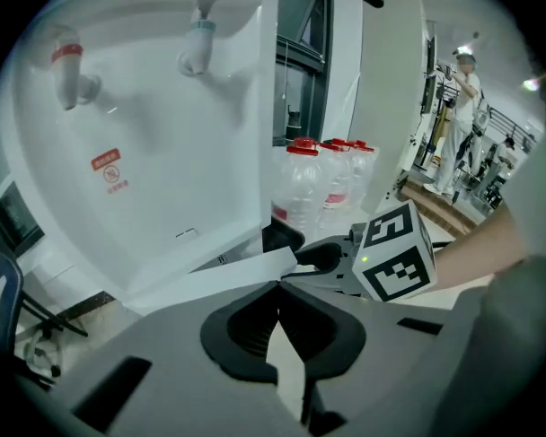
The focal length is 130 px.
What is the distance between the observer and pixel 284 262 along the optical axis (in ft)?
0.701

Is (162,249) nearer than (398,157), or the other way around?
(162,249)

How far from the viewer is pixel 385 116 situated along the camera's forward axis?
1.969 feet

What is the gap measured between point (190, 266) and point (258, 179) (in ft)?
0.551

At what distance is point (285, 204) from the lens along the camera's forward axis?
549 mm

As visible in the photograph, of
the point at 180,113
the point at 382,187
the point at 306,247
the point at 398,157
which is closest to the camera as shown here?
the point at 180,113

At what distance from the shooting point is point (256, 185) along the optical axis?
0.665ft

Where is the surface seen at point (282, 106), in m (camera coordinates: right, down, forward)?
(0.074, -0.949, 0.944)

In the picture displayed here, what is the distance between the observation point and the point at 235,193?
210mm

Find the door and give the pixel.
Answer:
[213,275]

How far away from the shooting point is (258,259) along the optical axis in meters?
0.213

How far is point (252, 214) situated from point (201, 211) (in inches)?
3.41

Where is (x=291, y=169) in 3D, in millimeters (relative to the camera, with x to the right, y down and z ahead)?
(69, -188, 493)

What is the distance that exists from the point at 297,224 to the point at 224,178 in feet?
1.488

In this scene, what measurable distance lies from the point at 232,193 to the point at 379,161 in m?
1.070

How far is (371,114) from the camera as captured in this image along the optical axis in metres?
0.669

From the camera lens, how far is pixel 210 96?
0.369 ft

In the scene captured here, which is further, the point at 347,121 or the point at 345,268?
the point at 347,121
